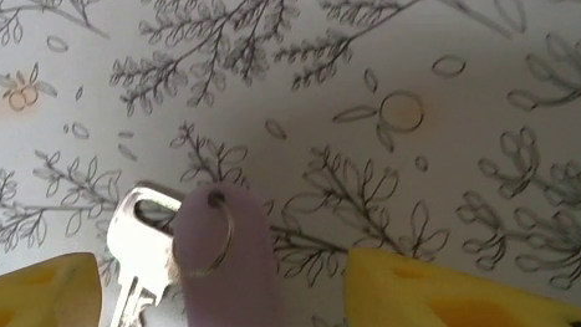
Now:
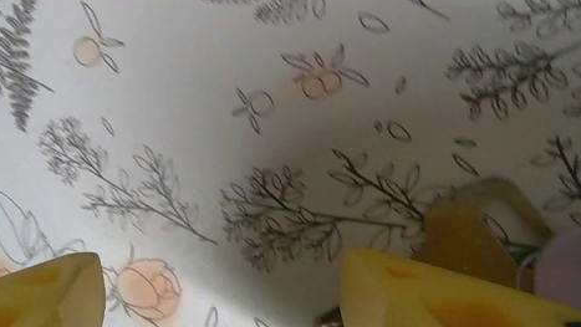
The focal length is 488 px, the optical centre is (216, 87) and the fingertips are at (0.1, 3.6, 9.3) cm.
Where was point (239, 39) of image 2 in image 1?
out of view
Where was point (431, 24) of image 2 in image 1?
[96, 42]
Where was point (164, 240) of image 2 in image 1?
out of view
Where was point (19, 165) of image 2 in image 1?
out of view
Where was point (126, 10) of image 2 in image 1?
out of view
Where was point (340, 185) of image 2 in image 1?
[42, 181]
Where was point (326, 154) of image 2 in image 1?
[31, 156]
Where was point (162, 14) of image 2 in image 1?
out of view
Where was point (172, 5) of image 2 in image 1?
out of view
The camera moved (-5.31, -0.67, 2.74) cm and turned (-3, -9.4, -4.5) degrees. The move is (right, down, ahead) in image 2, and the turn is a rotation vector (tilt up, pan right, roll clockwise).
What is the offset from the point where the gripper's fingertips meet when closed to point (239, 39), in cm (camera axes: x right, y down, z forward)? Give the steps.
In image 1: out of view, so can't triangulate
Estimated depth ≈ 11.6 cm
Right of the camera = (x - centre x) * depth / focal length = (239 - 216) * 11.6 / 488 = 0.5 cm
Down from the camera = (y - centre y) * depth / focal length = (39 - 87) * 11.6 / 488 = -1.1 cm
Offset = (right, down, depth) - fingertips = (0.5, -1.1, 11.6) - (0.1, 3.6, 9.3) = (0.4, -4.7, 2.3) cm
Between the fingers? no
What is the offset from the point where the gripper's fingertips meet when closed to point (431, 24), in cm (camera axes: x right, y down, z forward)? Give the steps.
In image 1: (96, 42)
Lens distortion: small
Corrected for the turn = (96, 42) rotated by (3, 9.4, 4.5) degrees = (183, 12)
Parallax in x = 183 - 431 = -248 px
Pixels from centre = 183 - 216 = -33 px
Depth = (focal length * move right - pixels from centre * move ahead) / parallax = (488 * (-5.31) - (-33) * 2.74) / (-248) = (-2591.28 - (-90.42)) / (-248) = -2500.86 / (-248) = 10.1 cm
Right of the camera = (x - centre x) * depth / focal length = (431 - 216) * 10.1 / 488 = 4.4 cm
Down from the camera = (y - centre y) * depth / focal length = (24 - 87) * 10.1 / 488 = -1.3 cm
Offset = (right, down, depth) - fingertips = (4.4, -1.3, 10.1) - (0.1, 3.6, 9.3) = (4.3, -4.9, 0.8) cm
Between the fingers? no
